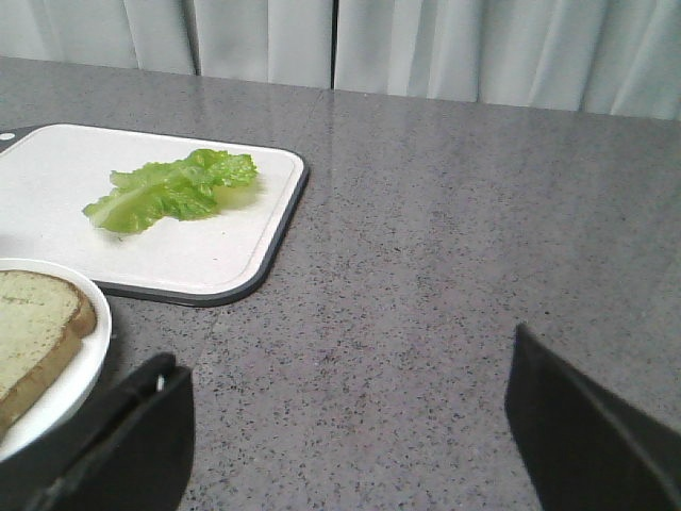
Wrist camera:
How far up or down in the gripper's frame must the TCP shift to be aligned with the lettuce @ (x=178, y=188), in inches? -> down by 1.9 inches
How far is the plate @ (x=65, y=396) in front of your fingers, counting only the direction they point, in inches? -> 6.2 inches
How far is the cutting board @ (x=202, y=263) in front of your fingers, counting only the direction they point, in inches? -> 11.0 inches
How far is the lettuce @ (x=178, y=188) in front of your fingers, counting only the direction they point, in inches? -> 13.9 inches
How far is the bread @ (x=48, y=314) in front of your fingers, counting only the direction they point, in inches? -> 7.8 inches
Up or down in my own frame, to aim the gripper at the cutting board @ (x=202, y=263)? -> down
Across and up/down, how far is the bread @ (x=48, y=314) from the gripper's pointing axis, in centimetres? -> left by 18.7 centimetres, then down by 8.9 centimetres
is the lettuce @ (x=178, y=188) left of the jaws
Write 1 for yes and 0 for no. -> 1
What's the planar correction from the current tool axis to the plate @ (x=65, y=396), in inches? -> left by 6.4 inches, then down by 4.7 inches
